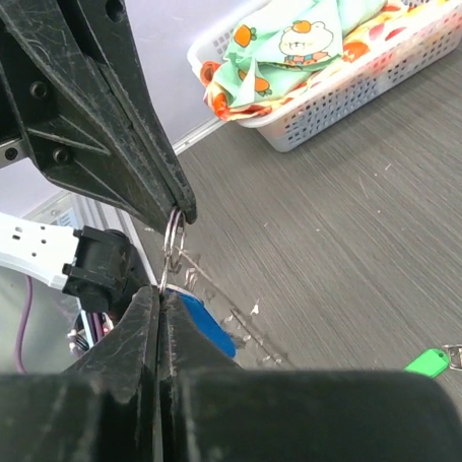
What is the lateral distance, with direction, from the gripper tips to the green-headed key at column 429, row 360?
25.6 centimetres right
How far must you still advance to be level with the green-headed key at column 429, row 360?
approximately 10.5 centimetres
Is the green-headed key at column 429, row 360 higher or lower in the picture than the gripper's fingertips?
lower
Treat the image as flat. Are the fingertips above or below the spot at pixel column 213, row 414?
above
